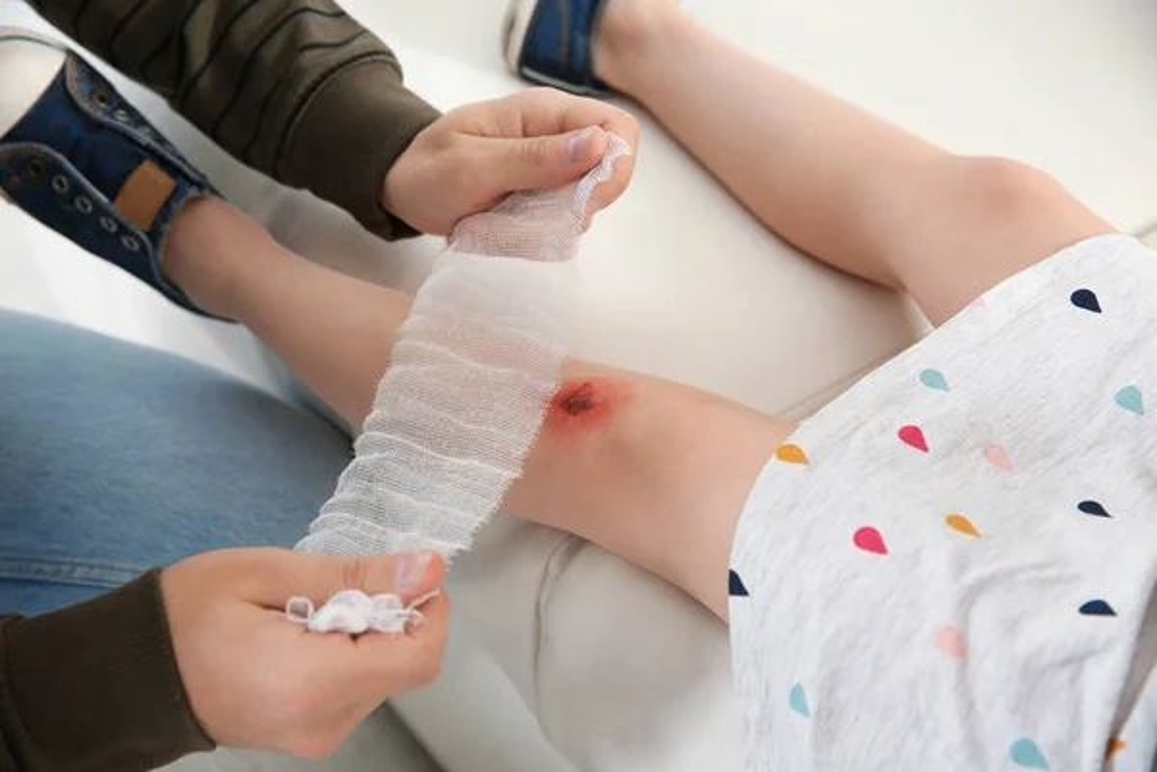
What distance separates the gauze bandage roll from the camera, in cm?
about 61.3 centimeters
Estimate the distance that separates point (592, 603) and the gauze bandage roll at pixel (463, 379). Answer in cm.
about 9.2 centimeters
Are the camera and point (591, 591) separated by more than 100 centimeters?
no
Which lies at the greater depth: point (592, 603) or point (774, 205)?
point (774, 205)
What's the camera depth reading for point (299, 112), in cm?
about 69.5 centimeters
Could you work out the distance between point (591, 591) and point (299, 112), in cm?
about 23.3 centimeters
